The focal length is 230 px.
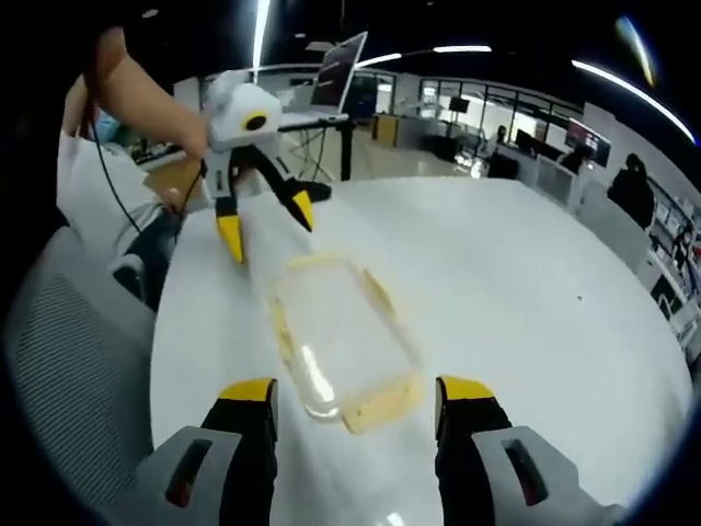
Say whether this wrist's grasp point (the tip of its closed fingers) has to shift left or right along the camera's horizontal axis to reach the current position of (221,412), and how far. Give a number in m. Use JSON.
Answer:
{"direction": "left", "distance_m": 0.061}

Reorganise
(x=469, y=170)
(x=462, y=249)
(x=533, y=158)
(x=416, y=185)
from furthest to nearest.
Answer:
1. (x=469, y=170)
2. (x=533, y=158)
3. (x=416, y=185)
4. (x=462, y=249)

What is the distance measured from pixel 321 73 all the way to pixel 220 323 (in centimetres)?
80.7

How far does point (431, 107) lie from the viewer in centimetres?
413.6

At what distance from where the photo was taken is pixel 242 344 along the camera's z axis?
19.6cm

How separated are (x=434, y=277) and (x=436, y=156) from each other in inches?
196.15

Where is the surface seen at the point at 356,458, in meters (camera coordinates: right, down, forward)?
(0.002, 0.138, 0.129)

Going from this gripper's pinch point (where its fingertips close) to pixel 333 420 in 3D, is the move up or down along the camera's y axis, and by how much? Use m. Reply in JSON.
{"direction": "down", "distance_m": 0.061}

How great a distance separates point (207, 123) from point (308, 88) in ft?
18.700

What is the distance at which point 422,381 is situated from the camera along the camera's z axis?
0.178 meters

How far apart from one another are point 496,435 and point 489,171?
4.583 m

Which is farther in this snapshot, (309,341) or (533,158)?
(533,158)

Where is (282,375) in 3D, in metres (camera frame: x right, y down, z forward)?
(-0.061, 0.090, 0.178)

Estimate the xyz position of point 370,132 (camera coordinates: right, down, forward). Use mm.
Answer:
(417, -3353, 4930)

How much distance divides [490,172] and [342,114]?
414.8 cm

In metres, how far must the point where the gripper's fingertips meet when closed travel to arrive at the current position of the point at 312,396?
0.075

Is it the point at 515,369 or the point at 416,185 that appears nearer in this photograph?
the point at 515,369

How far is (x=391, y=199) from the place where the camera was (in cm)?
45.2

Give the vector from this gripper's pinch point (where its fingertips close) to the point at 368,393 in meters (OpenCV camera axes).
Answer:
(0.001, 0.045, 0.042)

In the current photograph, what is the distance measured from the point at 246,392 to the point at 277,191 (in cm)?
22.9

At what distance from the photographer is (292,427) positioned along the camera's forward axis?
5.68 inches

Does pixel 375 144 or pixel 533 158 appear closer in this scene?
pixel 533 158

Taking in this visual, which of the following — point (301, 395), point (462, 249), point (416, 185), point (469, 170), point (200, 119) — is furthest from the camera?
point (469, 170)

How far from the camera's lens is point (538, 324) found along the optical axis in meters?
0.222

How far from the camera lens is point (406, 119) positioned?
3993mm

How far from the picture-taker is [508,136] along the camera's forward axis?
11.579 ft

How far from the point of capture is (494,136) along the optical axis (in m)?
3.600
